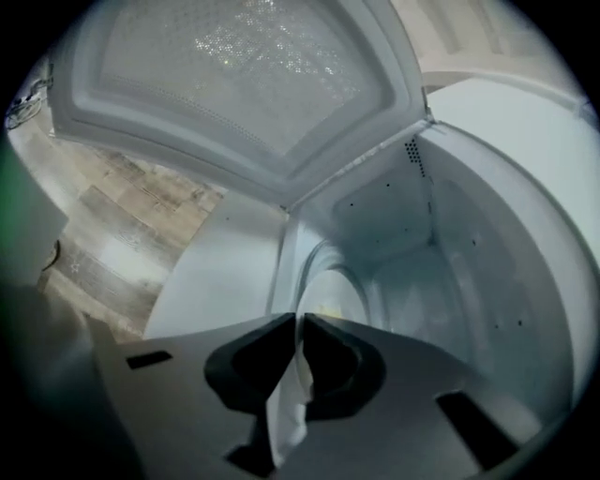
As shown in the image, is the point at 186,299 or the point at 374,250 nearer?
the point at 186,299

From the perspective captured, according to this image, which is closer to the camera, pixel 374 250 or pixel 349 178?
pixel 349 178

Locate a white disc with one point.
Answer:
(330, 280)

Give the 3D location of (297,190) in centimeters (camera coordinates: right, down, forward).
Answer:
(-0.5, -7.1, 19.3)

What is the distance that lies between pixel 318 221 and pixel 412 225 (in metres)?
0.183

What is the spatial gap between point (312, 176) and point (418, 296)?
308mm

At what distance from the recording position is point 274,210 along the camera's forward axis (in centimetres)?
22.2

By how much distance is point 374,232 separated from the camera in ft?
0.852

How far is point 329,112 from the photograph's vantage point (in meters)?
0.108

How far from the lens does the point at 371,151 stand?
0.448 ft

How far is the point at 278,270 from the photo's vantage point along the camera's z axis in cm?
16.8

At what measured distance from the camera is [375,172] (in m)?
0.153

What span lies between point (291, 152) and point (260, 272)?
14.7 cm

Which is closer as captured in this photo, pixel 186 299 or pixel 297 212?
pixel 186 299

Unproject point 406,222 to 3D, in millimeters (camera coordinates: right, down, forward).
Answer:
(193, -35, 225)

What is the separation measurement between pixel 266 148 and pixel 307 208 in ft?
0.331

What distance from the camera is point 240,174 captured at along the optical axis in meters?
0.151

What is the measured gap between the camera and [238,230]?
0.558 feet
